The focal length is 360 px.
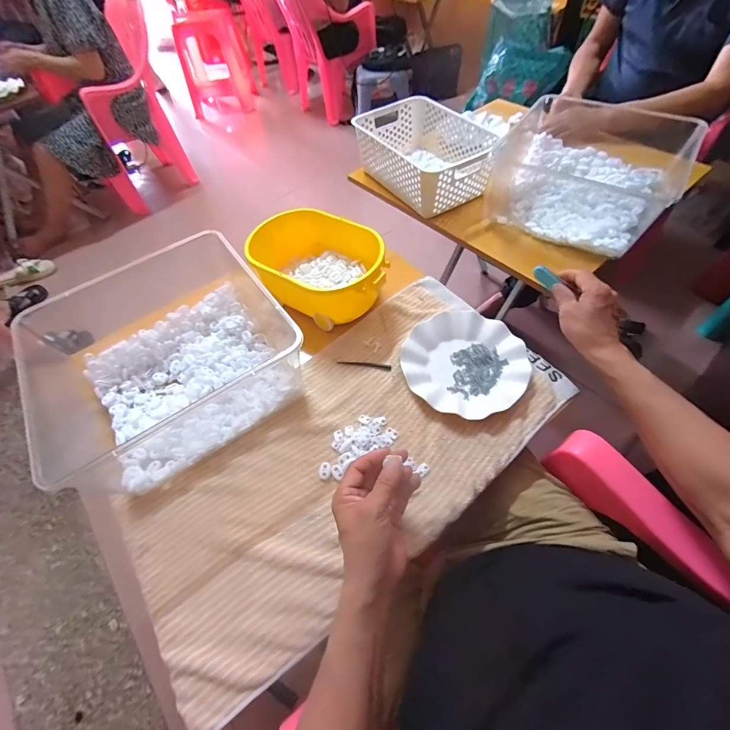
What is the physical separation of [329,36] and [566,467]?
2.406m

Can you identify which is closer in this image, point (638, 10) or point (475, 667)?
point (475, 667)

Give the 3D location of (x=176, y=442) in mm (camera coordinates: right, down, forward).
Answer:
(-258, 107, 491)

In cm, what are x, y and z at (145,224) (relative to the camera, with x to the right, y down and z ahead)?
(-114.3, -73.3, 186.8)

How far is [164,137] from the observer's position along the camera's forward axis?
5.651 ft

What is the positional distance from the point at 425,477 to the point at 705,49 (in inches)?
49.54

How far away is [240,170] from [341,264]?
193.0 centimetres

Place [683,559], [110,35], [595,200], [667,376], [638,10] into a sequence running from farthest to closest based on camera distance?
[110,35] → [667,376] → [638,10] → [595,200] → [683,559]

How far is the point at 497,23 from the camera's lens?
1.360 m

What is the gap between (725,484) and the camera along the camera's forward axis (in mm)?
375

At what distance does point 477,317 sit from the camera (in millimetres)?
584

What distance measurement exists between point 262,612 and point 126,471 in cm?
25.0

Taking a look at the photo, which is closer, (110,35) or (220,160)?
(110,35)

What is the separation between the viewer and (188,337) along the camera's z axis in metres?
0.594

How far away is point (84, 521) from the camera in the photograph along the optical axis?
989 mm

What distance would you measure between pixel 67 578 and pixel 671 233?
221.2 centimetres

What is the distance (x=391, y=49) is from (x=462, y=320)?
6.370ft

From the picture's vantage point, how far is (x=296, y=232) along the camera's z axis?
0.661 metres

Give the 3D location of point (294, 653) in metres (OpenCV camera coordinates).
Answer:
(-0.074, 0.304, 0.377)

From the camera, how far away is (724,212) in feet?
3.976

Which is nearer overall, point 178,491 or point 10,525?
point 178,491

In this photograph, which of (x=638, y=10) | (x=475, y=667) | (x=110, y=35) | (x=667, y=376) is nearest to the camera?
(x=475, y=667)

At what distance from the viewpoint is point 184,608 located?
1.304 feet
